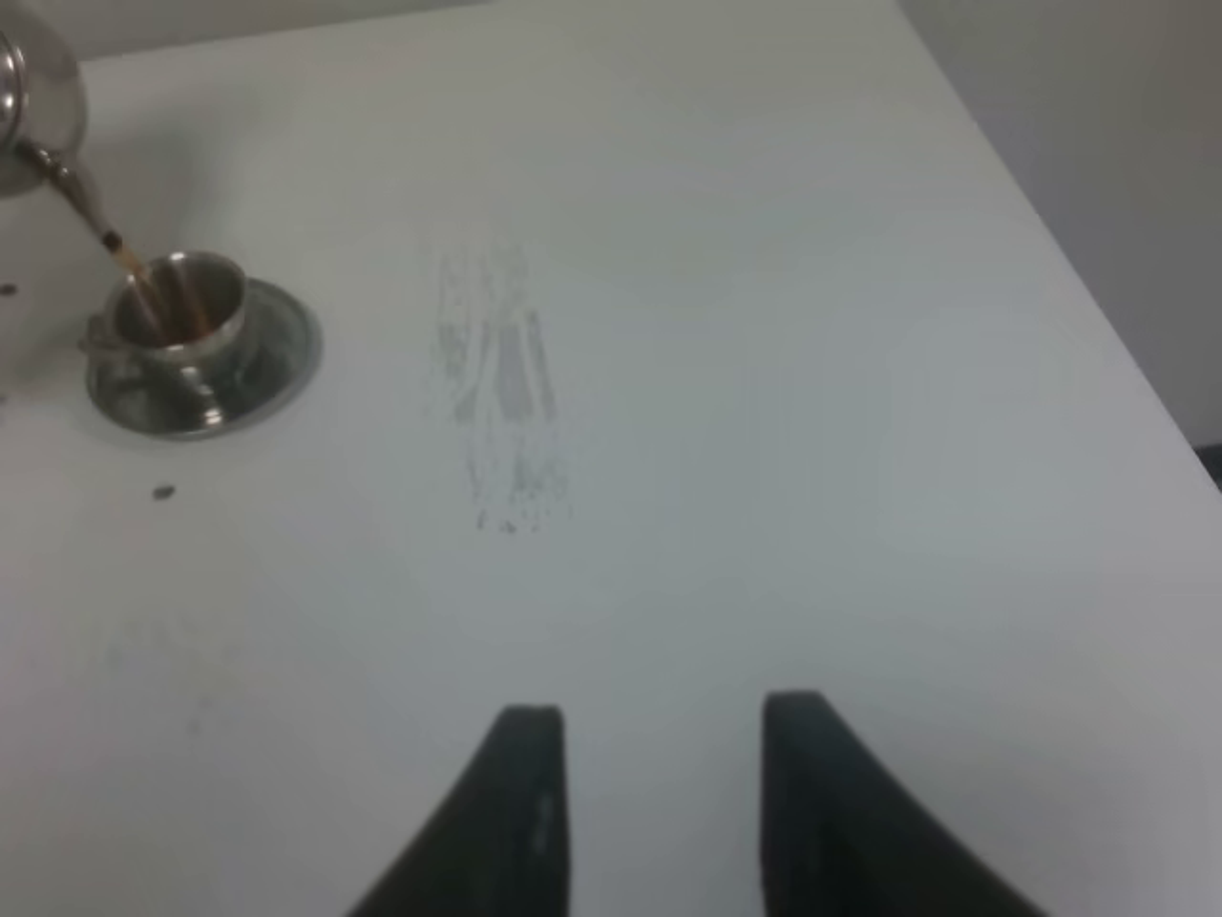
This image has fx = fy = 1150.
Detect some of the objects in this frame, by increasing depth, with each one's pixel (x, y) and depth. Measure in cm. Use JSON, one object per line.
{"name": "silver metal teapot", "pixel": [42, 96], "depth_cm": 40.1}
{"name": "silver metal cup", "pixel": [189, 327], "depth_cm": 47.8}
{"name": "silver metal saucer", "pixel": [287, 356], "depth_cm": 48.4}

